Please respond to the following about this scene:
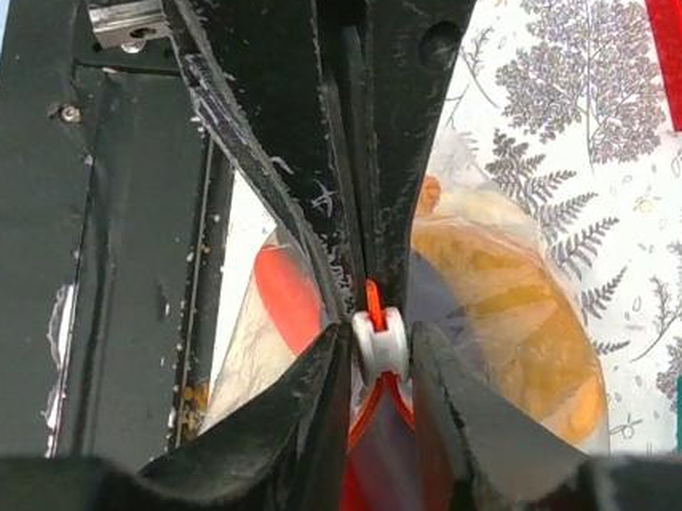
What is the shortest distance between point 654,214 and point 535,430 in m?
0.356

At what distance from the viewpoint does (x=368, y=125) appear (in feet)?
0.401

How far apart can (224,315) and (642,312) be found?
0.239 metres

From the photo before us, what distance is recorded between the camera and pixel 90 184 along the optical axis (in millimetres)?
394

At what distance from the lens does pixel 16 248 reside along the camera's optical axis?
38.7cm

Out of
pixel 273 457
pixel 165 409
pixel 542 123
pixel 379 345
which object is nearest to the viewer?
pixel 273 457

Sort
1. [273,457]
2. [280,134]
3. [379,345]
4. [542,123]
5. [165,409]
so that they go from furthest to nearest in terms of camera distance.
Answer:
[542,123]
[165,409]
[379,345]
[280,134]
[273,457]

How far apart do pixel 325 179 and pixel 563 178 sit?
0.307 m

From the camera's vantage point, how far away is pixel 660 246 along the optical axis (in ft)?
1.298

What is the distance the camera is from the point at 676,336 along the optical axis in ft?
1.271

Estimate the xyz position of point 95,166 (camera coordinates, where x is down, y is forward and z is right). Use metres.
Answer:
(-0.050, 0.396, -0.138)

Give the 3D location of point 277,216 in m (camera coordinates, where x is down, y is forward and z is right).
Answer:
(-0.010, 0.170, -0.015)

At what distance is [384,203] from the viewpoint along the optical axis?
133 millimetres

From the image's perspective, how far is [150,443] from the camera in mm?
375

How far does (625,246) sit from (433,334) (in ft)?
0.997

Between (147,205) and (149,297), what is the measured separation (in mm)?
52

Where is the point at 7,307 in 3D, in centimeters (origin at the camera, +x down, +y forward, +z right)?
(2.8, 38.3, -17.9)

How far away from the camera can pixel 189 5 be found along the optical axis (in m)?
0.096

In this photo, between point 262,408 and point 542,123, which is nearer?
point 262,408

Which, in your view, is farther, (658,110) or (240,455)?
(658,110)

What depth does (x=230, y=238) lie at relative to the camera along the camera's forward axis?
394mm

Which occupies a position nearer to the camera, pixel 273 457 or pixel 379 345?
pixel 273 457

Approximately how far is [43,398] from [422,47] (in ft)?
1.087
